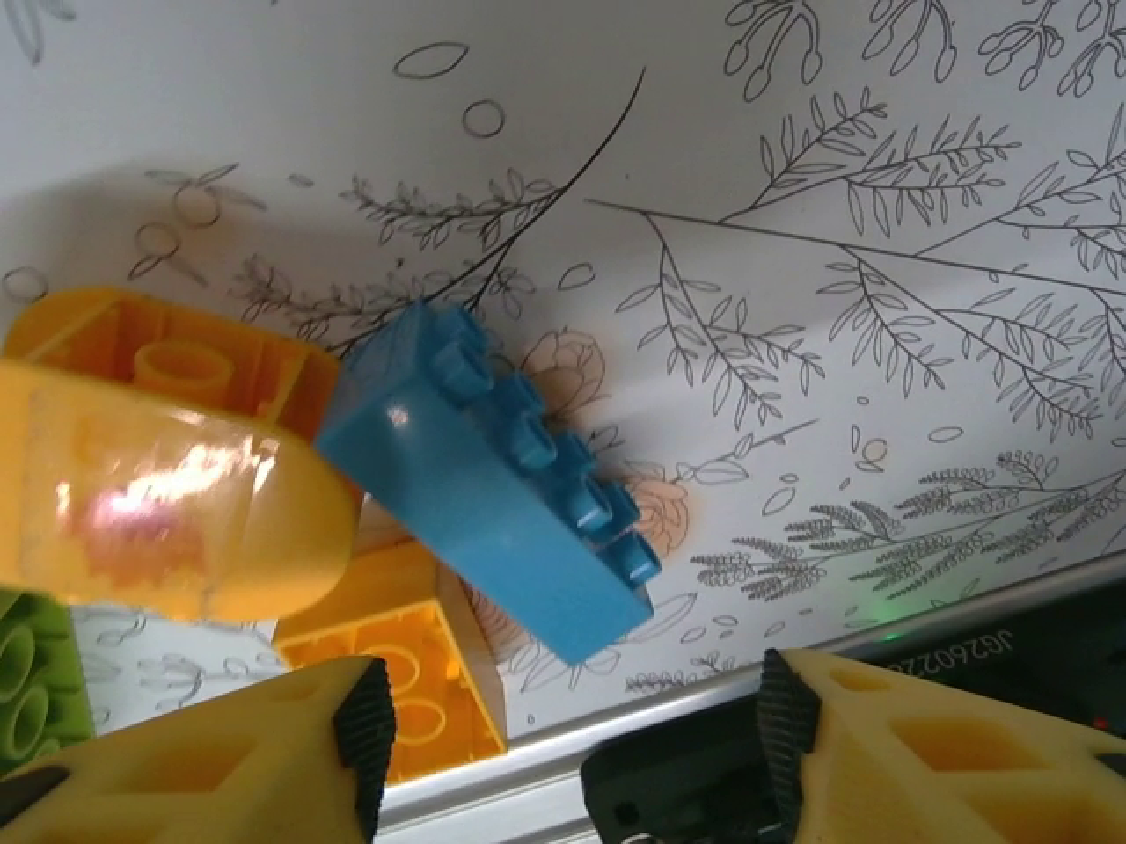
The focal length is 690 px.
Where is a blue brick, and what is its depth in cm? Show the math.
Pixel: (447, 440)
Endpoints: (431, 547), (555, 435)
Apparent span = √((555 - 431)² + (547 - 435)²) = 167 px
Physical span ≈ 2.6 cm
Depth = focal length · physical span / apparent span = 690 · 2.6 / 167 = 10.7 cm
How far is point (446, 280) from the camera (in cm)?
12.0
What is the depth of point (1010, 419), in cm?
15.2
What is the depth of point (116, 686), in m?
0.15
